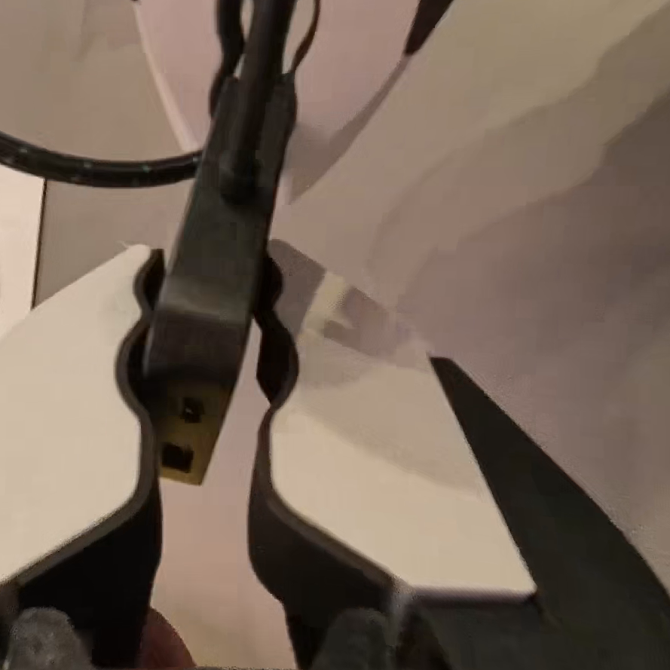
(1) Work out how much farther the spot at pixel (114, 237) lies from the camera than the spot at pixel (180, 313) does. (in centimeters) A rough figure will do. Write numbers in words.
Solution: Thirty centimetres.
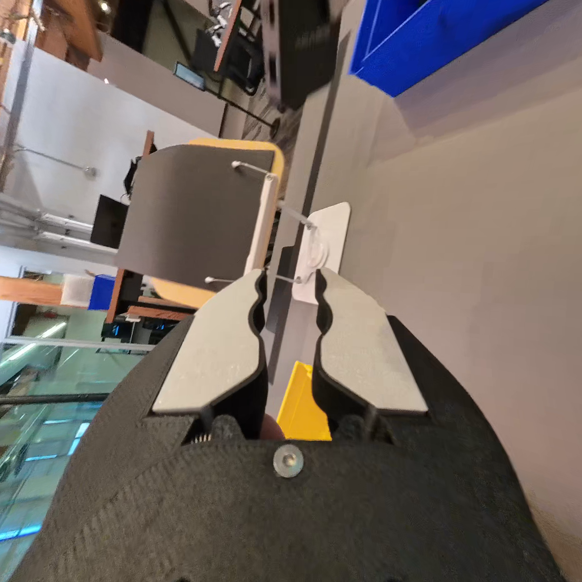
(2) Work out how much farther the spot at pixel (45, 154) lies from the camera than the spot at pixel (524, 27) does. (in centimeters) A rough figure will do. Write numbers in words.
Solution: Three hundred sixteen centimetres.
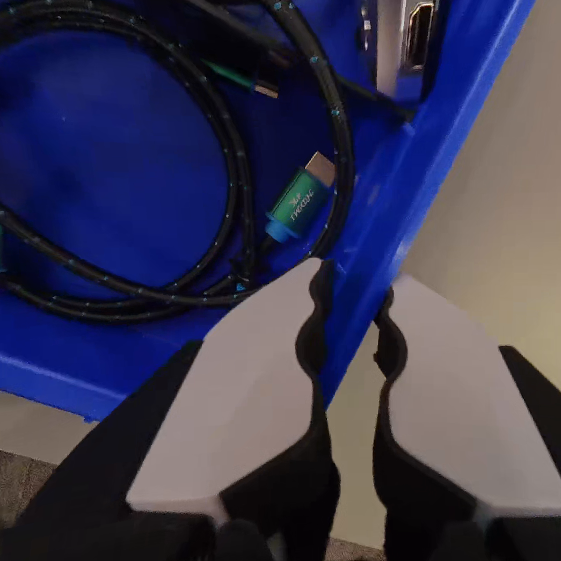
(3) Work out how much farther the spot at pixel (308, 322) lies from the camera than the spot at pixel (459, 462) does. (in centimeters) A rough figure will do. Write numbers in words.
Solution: Four centimetres.
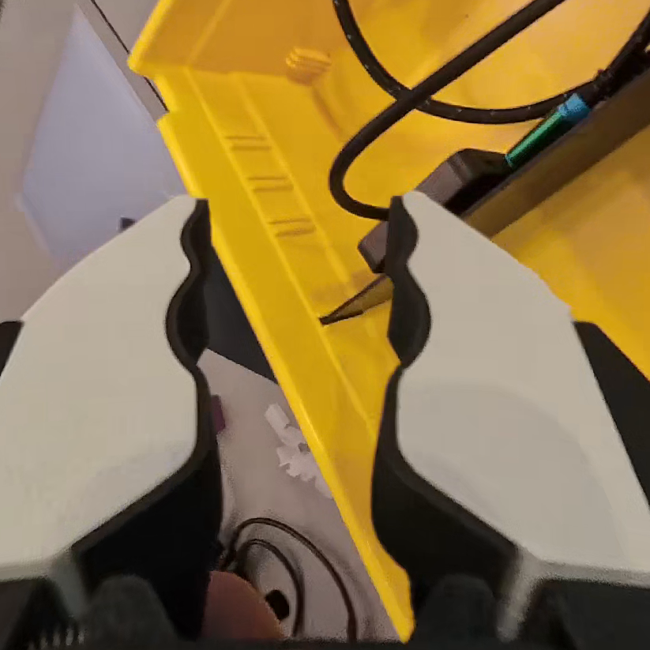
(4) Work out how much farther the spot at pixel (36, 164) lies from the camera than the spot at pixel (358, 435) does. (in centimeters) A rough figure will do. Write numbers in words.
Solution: Thirty-three centimetres.
